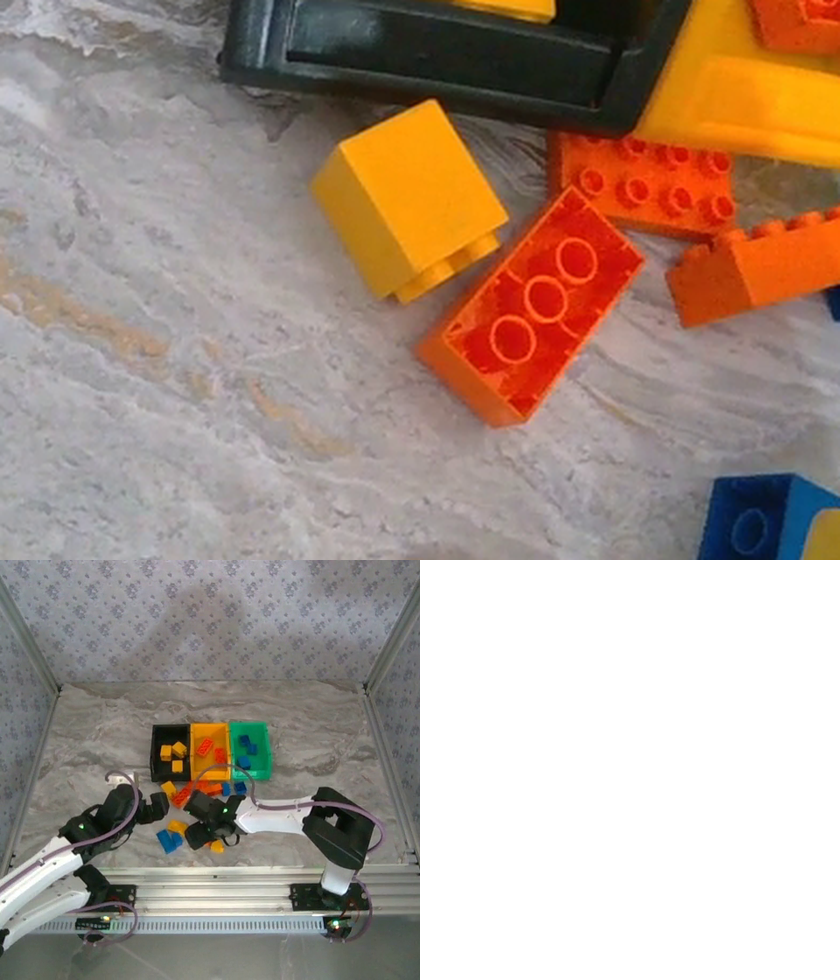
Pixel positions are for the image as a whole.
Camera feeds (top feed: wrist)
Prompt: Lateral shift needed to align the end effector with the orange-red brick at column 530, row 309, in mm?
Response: 41mm right

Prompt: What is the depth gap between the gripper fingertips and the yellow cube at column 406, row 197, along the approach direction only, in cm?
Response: 12.8cm

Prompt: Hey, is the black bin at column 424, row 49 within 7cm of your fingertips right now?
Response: no

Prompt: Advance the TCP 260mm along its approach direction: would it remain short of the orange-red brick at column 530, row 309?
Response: no

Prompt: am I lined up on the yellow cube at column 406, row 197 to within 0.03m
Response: yes

